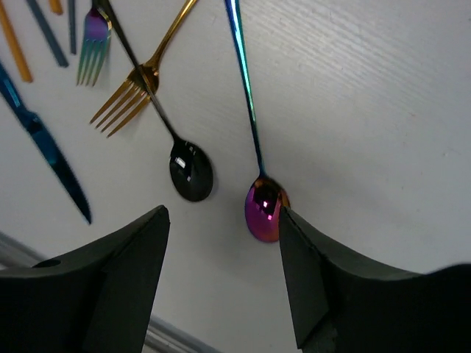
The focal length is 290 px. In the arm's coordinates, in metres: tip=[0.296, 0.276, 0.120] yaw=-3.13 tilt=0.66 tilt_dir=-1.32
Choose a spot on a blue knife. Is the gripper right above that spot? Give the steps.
Blue knife: at (30, 120)
Spot straight below the gripper: (250, 170)
Gap right in the image ~ -0.211 m
Gap up in the image ~ 0.038 m
Image right, in the arm's axes = (cos(yaw), sin(yaw)) = (cos(-3.13), sin(-3.13)) = (-1.000, -0.012)
Image up, in the arm's axes = (-sin(yaw), cos(yaw)) = (0.012, -1.000)
Move = gap right * image right + gap up * image up = -0.211 * (-1.000, -0.012) + 0.038 * (0.012, -1.000) = (0.211, -0.035) m
Target = tip + move = (0.296, 0.276) + (0.211, -0.035) = (0.507, 0.241) m
Distance to move = sqrt(0.211**2 + (-0.035)**2) = 0.214 m
Lined up (within 0.02 m)? 0.214 >= 0.02, so no
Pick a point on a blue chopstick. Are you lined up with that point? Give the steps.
Blue chopstick: at (45, 27)
Spot straight below the gripper: (250, 170)
Gap right in the image ~ -0.176 m
Gap up in the image ~ 0.117 m
Image right, in the arm's axes = (cos(yaw), sin(yaw)) = (cos(-3.13), sin(-3.13)) = (-1.000, -0.012)
Image up, in the arm's axes = (-sin(yaw), cos(yaw)) = (0.012, -1.000)
Move = gap right * image right + gap up * image up = -0.176 * (-1.000, -0.012) + 0.117 * (0.012, -1.000) = (0.177, -0.115) m
Target = tip + move = (0.296, 0.276) + (0.177, -0.115) = (0.473, 0.161) m
Distance to move = sqrt(0.177**2 + (-0.115)**2) = 0.211 m
Lined up (within 0.02 m)? 0.211 >= 0.02, so no
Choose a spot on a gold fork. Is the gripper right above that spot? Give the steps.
Gold fork: at (133, 95)
Spot straight below the gripper: (250, 170)
Gap right in the image ~ -0.101 m
Gap up in the image ~ 0.062 m
Image right, in the arm's axes = (cos(yaw), sin(yaw)) = (cos(-3.13), sin(-3.13)) = (-1.000, -0.012)
Image up, in the arm's axes = (-sin(yaw), cos(yaw)) = (0.012, -1.000)
Move = gap right * image right + gap up * image up = -0.101 * (-1.000, -0.012) + 0.062 * (0.012, -1.000) = (0.102, -0.061) m
Target = tip + move = (0.296, 0.276) + (0.102, -0.061) = (0.398, 0.215) m
Distance to move = sqrt(0.102**2 + (-0.061)**2) = 0.119 m
Lined up (within 0.02 m)? 0.119 >= 0.02, so no
